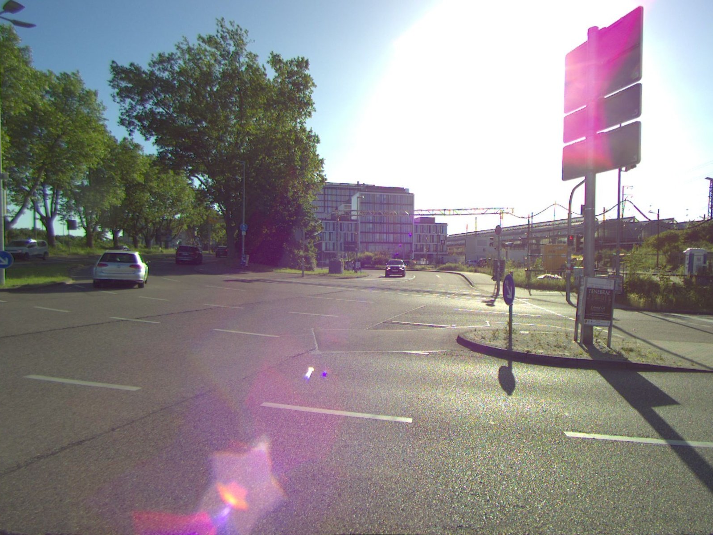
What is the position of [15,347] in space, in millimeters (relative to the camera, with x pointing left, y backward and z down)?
(4866, -6577, 1111)

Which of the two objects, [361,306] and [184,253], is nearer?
[361,306]

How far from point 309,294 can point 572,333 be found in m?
10.4

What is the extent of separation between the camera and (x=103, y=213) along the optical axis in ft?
251

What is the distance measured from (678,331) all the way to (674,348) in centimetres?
325

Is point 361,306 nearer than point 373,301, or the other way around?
point 361,306

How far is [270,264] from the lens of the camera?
139 feet

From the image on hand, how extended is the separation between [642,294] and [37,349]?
2188 centimetres

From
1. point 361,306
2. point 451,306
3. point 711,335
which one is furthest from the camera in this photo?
point 451,306

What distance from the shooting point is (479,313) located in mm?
12826

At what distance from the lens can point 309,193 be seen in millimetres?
54127

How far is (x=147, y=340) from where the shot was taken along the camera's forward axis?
289 inches

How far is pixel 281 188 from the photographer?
41.1 metres

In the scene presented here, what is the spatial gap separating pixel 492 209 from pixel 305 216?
1916 centimetres

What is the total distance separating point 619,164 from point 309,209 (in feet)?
135

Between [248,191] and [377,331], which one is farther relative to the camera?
[248,191]

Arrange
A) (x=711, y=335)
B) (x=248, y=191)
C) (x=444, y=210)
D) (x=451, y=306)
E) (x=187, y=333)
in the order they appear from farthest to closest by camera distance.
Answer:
(x=248, y=191) → (x=444, y=210) → (x=451, y=306) → (x=711, y=335) → (x=187, y=333)

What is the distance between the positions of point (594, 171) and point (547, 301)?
12.5m

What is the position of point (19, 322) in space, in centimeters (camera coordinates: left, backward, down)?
(628, -859, 99)

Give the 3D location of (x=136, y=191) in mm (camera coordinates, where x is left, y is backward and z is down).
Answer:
(38288, -79157, -12685)

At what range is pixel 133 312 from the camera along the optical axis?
34.2 feet

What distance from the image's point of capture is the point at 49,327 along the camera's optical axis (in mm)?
8252

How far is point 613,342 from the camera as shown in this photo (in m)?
8.42
